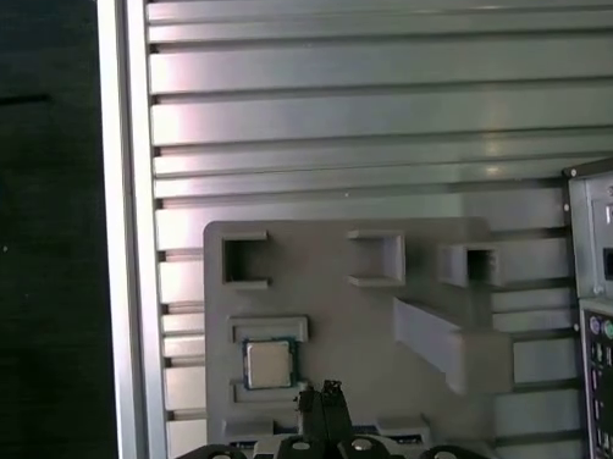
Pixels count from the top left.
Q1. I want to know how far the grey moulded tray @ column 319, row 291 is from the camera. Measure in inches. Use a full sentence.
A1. Relative to the camera, the grey moulded tray @ column 319, row 291 sits at a depth of 14.3 in.

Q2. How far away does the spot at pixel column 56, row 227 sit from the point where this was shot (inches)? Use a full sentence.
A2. The distance from the camera to the spot at pixel column 56, row 227 is 46.3 in.

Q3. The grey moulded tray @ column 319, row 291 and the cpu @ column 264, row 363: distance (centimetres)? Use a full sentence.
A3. The segment joining the grey moulded tray @ column 319, row 291 and the cpu @ column 264, row 363 has a length of 6.6 cm.

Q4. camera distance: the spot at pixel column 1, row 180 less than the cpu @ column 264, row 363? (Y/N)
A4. N

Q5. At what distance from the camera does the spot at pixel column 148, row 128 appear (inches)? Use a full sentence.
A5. From the lens, the spot at pixel column 148, row 128 is about 14.3 in away.

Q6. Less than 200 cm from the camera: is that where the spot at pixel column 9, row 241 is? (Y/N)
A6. Y

